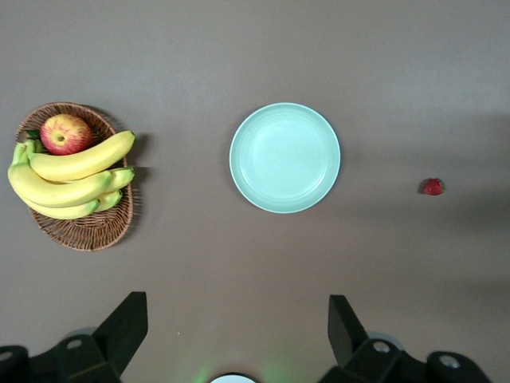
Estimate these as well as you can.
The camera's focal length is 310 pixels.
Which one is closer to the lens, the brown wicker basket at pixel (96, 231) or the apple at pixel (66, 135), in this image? the apple
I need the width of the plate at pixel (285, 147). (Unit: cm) 19.7 centimeters
